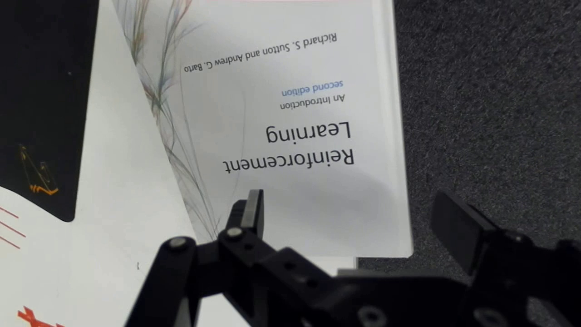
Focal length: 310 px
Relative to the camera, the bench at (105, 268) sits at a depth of 408 mm.
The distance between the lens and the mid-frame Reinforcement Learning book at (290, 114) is 211 mm.
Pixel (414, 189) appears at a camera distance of 1024 mm.
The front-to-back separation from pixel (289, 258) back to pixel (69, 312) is 386 mm.
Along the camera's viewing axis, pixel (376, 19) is 175 mm out.
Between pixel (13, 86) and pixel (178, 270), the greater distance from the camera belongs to pixel (13, 86).
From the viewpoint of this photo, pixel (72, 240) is 405 mm away.
